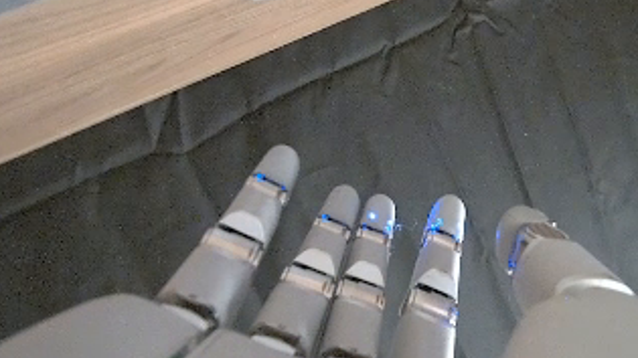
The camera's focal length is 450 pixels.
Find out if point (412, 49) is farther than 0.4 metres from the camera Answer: Yes
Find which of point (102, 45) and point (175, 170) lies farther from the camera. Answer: Point (175, 170)
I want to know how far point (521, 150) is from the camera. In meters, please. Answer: Approx. 0.591 metres
